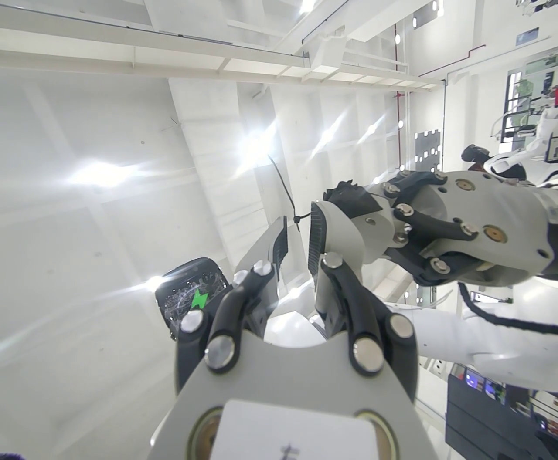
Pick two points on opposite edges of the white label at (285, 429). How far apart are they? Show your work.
Physical span ≈ 3.7 cm
Endpoints: (218, 429), (374, 429)
Apparent span = 374 - 218 = 156 px
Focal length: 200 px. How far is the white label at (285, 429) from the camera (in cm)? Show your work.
Depth = focal length · physical span / apparent span = 200 · 3.7 / 156 = 4.7 cm
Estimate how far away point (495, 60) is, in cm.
529.7
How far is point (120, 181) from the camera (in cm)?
412.9
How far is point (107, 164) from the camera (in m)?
3.955
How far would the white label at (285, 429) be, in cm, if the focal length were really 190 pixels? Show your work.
Depth = focal length · physical span / apparent span = 190 · 3.7 / 156 = 4.5 cm
